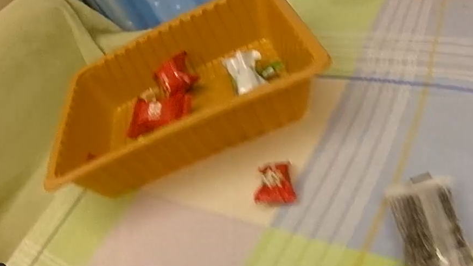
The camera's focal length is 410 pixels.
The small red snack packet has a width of 3 cm.
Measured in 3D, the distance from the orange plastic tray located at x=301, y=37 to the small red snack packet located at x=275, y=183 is 13 cm.
